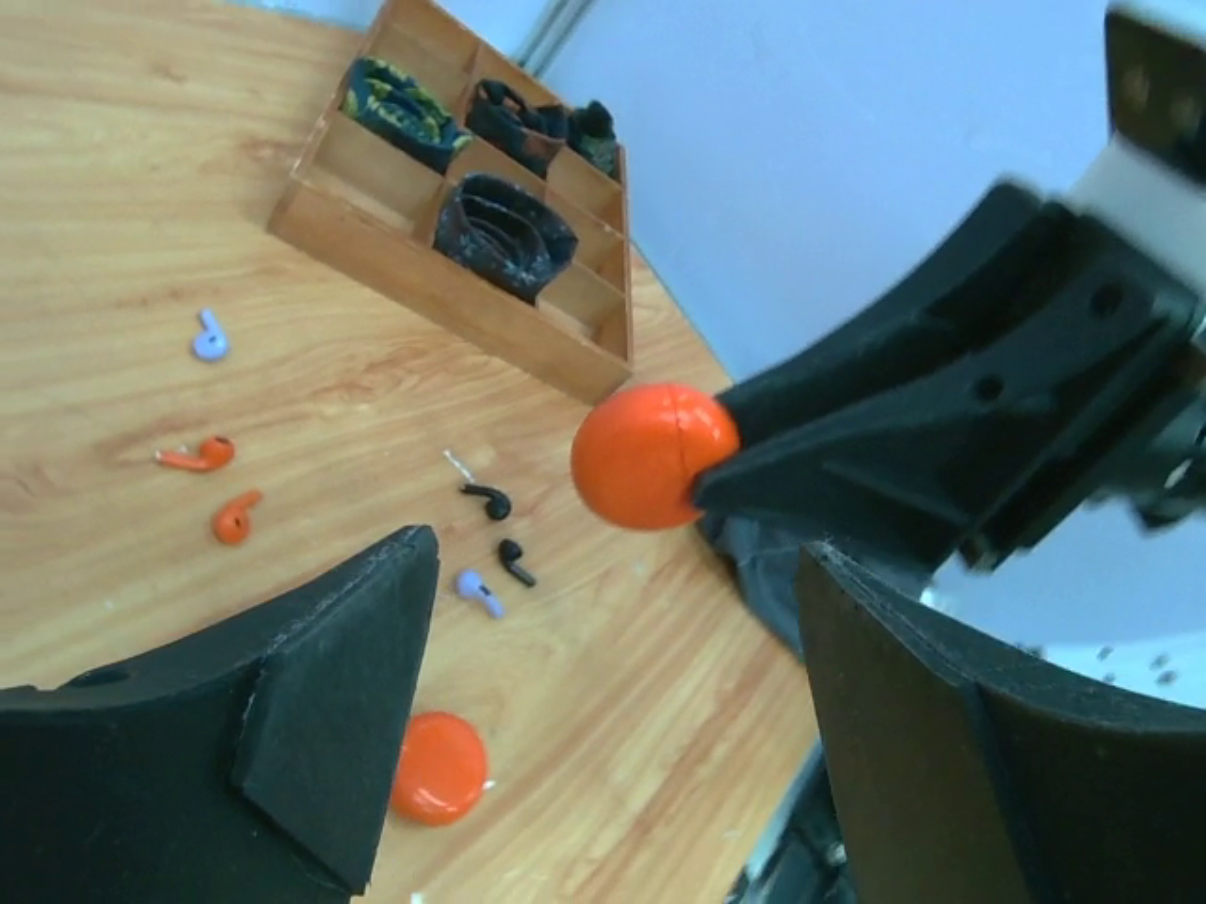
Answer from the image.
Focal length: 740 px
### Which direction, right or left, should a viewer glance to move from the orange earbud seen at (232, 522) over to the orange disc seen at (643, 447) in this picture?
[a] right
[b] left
a

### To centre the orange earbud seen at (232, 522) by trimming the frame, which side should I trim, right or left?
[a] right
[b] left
a

